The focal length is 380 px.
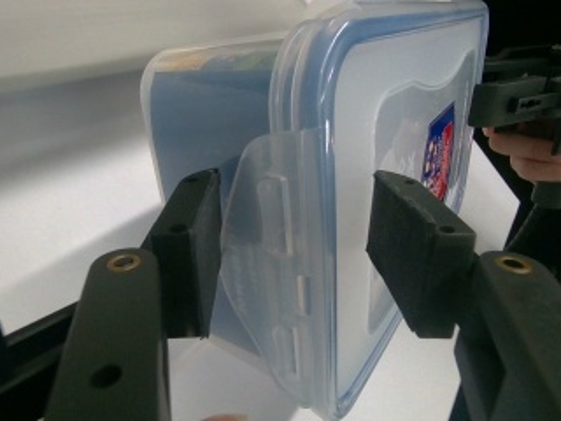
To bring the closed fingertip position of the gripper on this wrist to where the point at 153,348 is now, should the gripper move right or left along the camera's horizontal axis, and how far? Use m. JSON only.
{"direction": "left", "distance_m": 0.020}

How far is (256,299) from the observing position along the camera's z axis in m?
0.121

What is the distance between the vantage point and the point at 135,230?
0.613 feet

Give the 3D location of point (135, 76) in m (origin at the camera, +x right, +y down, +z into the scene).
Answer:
(-0.087, -0.080, 0.226)

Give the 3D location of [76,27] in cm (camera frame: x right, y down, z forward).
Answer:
(-11.5, -10.3, 20.9)

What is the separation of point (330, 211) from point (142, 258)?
0.156ft

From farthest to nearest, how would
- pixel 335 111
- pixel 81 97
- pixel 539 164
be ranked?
1. pixel 539 164
2. pixel 81 97
3. pixel 335 111

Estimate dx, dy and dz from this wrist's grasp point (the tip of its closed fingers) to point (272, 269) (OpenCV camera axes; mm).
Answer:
(-5, 21, 2)

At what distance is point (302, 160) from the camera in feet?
0.308

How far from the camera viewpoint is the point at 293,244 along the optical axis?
0.102 meters

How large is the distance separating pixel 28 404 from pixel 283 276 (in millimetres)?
64

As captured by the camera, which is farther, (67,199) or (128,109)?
(128,109)

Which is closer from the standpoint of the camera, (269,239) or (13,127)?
(269,239)

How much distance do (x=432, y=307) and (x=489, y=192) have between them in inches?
19.21

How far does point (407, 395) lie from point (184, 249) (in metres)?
0.235

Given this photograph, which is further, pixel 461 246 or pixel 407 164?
pixel 407 164

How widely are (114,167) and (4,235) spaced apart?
6.0cm

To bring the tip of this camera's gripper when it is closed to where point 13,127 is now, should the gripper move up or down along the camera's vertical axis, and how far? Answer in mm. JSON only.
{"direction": "up", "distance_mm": 34}

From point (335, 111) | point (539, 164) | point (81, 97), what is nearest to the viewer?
point (335, 111)

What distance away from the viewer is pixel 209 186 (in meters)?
0.100

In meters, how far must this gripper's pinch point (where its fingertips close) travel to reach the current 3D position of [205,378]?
0.115

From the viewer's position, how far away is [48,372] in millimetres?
64

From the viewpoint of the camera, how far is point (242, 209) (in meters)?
0.109

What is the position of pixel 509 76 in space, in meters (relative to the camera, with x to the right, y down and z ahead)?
(0.153, -0.090, 0.256)

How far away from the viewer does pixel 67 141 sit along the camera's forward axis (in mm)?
184

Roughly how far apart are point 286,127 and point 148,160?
0.136 m

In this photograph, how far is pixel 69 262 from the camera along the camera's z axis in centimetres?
16.2
